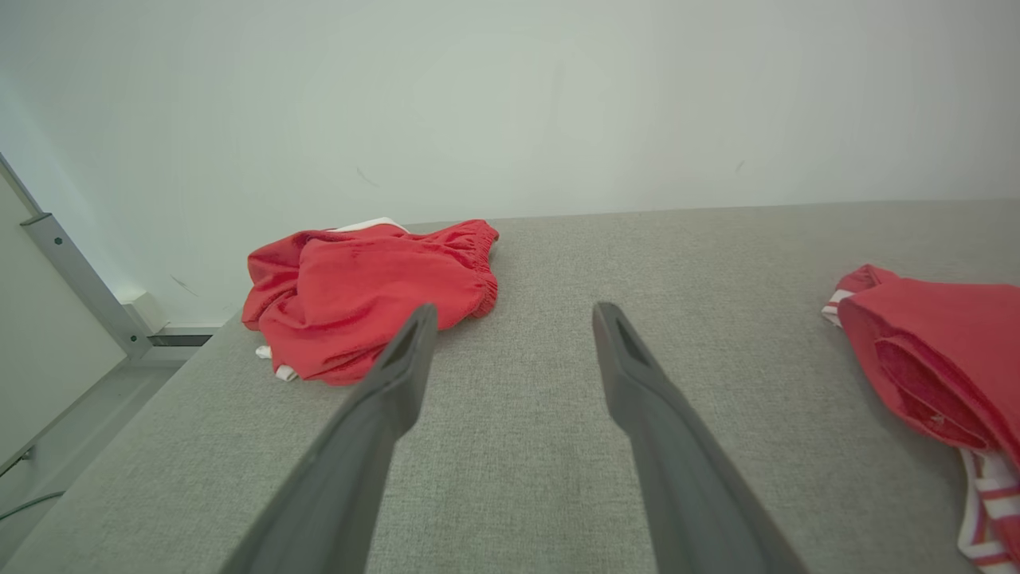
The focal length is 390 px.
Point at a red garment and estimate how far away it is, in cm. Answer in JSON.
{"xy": [345, 281], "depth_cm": 26.7}
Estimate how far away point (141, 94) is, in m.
0.581
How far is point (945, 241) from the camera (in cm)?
32.9
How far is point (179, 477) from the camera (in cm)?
22.5
